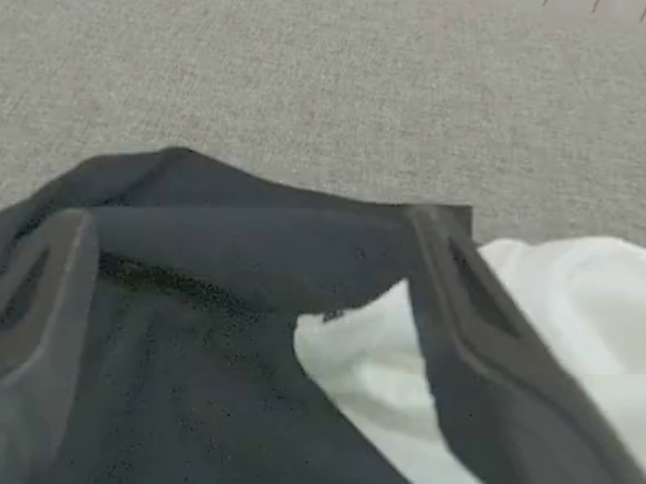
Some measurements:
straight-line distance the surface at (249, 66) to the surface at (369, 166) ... 64 mm
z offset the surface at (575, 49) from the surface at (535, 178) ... 64 mm
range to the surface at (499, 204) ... 238 mm
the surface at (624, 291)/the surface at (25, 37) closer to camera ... the surface at (624, 291)
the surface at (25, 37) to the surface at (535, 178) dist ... 181 mm
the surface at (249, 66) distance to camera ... 275 mm
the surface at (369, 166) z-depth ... 242 mm
